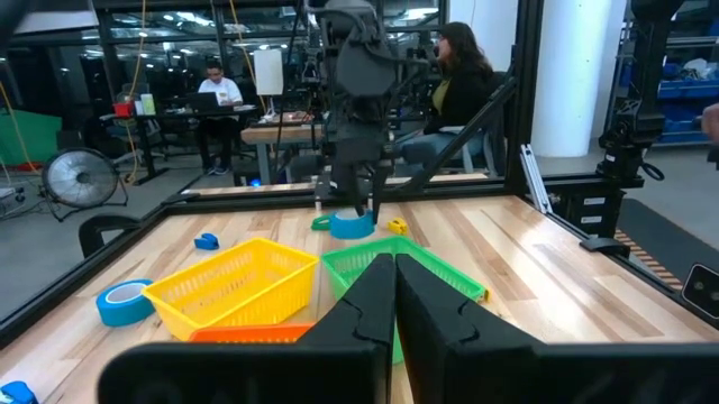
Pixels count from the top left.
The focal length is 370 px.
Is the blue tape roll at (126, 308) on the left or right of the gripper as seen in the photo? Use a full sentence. Measured against the claw, the blue tape roll at (126, 308) lies left.
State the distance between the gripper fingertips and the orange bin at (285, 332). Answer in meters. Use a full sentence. Distance from the claw tips to the orange bin at (285, 332) is estimated at 0.217 meters.
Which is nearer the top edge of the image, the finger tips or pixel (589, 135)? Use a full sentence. Pixel (589, 135) is closer to the top edge than the finger tips.
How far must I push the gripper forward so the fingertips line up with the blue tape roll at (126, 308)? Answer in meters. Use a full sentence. In the pointing direction, the distance still to close between the jaws and the blue tape roll at (126, 308) is 0.238 meters.
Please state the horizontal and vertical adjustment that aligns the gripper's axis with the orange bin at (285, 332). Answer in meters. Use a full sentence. In the gripper's own frame, pointing the fingers straight at the orange bin at (285, 332) calls for a shift of 0.073 meters left and 0.143 meters down.
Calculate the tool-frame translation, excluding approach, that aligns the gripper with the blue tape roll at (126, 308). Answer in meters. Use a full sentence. The alignment correction needed for the blue tape roll at (126, 308) in the gripper's frame is 0.271 meters left and 0.187 meters down.
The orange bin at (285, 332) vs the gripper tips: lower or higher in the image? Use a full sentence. The orange bin at (285, 332) is lower in the image.
